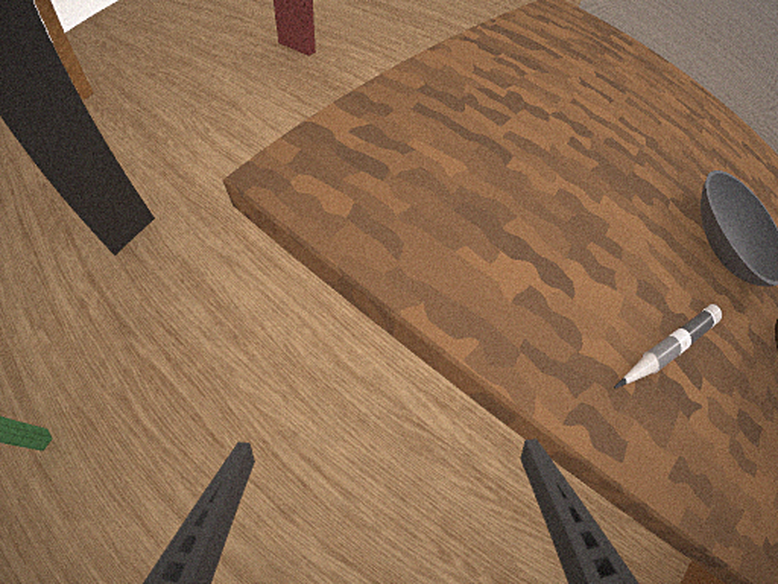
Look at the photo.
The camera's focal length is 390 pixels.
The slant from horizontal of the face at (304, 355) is 0 degrees.
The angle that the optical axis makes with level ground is 64 degrees.
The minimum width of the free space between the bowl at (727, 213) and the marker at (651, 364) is 3.6 centimetres.
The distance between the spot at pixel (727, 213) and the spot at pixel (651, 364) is 18.9 centimetres.
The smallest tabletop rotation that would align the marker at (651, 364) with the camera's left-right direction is 22 degrees.
